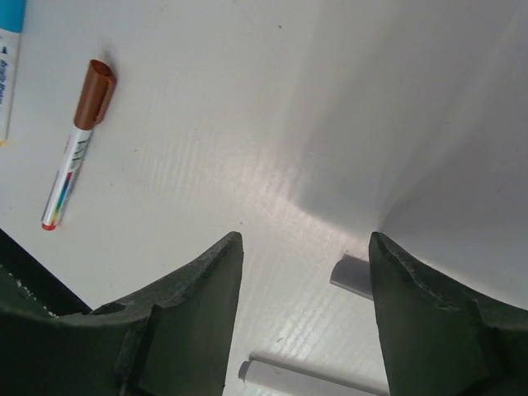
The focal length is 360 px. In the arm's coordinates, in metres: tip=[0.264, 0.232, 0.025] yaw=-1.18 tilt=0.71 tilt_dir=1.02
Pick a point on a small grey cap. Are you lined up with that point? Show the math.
Small grey cap: pixel (351, 275)
Going straight down, the gripper lands at: (324, 223)
Offset right in the image ≈ 0.015 m
Offset up in the image ≈ -0.022 m
Image right, in the arm's axes = (cos(yaw), sin(yaw)) = (cos(-1.18), sin(-1.18)) = (0.381, -0.925)
Image up, in the arm's axes = (-sin(yaw), cos(yaw)) = (0.925, 0.381)
Move = offset right × image right + offset up × image up = 0.015 × (0.381, -0.925) + (-0.022) × (0.925, 0.381) = (-0.015, -0.022) m
New position = tip + move = (0.264, 0.232) + (-0.015, -0.022) = (0.249, 0.210) m
Distance to move = √((-0.015)² + (-0.022)²) = 0.027 m
Lined up (within 0.02 m)? 0.027 ≥ 0.02, so no
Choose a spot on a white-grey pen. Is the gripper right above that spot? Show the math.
White-grey pen: pixel (303, 379)
Going straight down, the gripper lands at: (324, 223)
Offset right in the image ≈ -0.009 m
Offset up in the image ≈ -0.093 m
Image right, in the arm's axes = (cos(yaw), sin(yaw)) = (cos(-1.18), sin(-1.18)) = (0.381, -0.925)
Image up, in the arm's axes = (-sin(yaw), cos(yaw)) = (0.925, 0.381)
Move = offset right × image right + offset up × image up = -0.009 × (0.381, -0.925) + (-0.093) × (0.925, 0.381) = (-0.089, -0.027) m
New position = tip + move = (0.264, 0.232) + (-0.089, -0.027) = (0.175, 0.205) m
Distance to move = √((-0.089)² + (-0.027)²) = 0.093 m
Lined up (within 0.02 m)? 0.093 ≥ 0.02, so no
